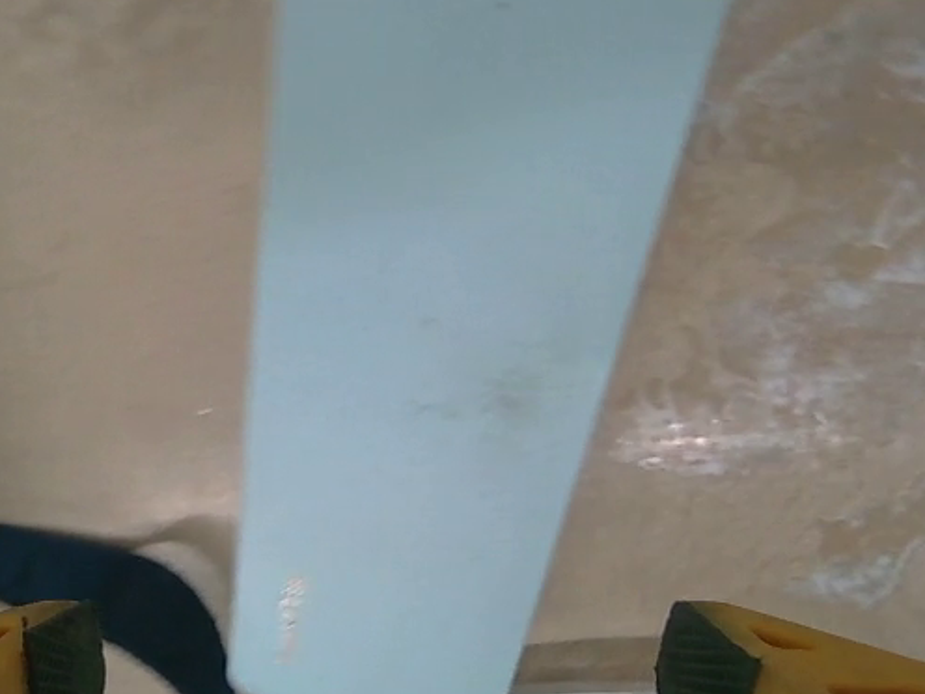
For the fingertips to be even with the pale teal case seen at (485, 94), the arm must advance 4.7cm.
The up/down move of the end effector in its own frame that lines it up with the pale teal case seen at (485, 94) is 6.3cm up.
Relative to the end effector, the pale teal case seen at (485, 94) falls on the right.
